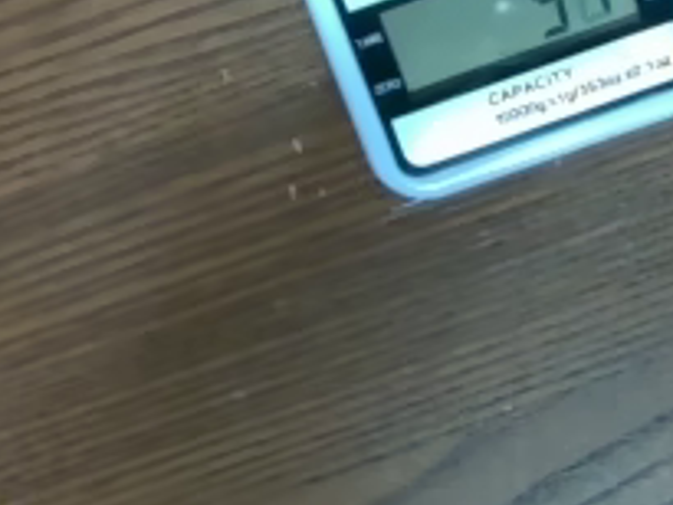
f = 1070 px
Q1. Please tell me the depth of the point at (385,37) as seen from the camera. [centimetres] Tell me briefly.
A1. The point at (385,37) is at a depth of 22.2 centimetres.

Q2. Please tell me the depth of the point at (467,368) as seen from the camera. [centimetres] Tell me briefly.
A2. The point at (467,368) is at a depth of 25.9 centimetres.

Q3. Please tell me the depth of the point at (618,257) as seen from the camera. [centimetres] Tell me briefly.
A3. The point at (618,257) is at a depth of 24.7 centimetres.

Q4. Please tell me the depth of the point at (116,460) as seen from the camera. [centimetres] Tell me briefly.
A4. The point at (116,460) is at a depth of 27.5 centimetres.

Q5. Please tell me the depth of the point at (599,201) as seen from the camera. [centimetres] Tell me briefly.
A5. The point at (599,201) is at a depth of 24.4 centimetres.

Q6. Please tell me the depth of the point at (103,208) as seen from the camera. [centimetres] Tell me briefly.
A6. The point at (103,208) is at a depth of 25.9 centimetres.

